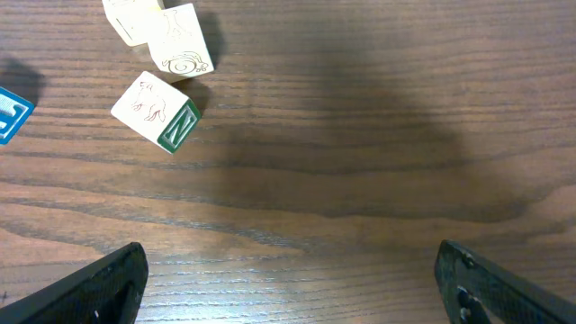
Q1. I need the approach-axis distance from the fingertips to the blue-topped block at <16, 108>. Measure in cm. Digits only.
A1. 9.4

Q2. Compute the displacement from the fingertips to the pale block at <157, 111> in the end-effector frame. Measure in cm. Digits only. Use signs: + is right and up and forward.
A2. [-6.8, 3.1, 7.8]

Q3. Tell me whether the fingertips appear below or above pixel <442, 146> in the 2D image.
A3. below

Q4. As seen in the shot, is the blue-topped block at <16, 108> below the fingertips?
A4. no

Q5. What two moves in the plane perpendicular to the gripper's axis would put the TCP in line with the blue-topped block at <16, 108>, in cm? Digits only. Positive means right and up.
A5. [-15.8, 2.9]

